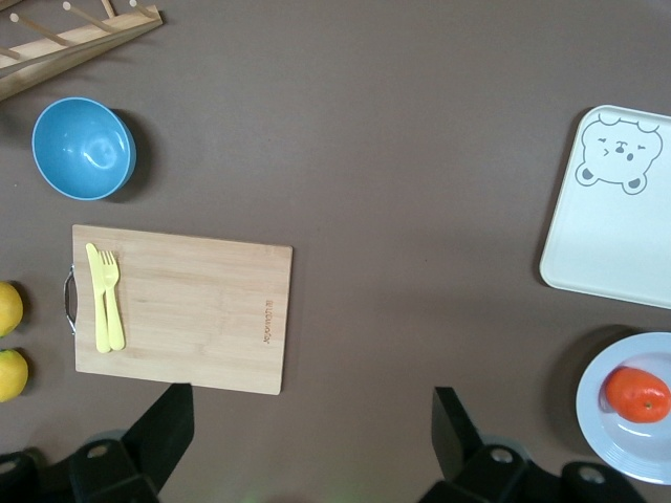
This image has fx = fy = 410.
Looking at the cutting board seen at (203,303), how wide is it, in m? Side to side, the width of the cutting board seen at (203,303) is about 0.325 metres.
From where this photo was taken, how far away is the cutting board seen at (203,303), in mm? The z-distance from the camera to the cutting board seen at (203,303) is 616 millimetres.
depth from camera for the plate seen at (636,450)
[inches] Measured from the camera, the plate seen at (636,450) is 25.6 inches away.
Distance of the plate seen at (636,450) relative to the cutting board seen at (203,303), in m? The distance from the cutting board seen at (203,303) to the plate seen at (636,450) is 0.728 metres.
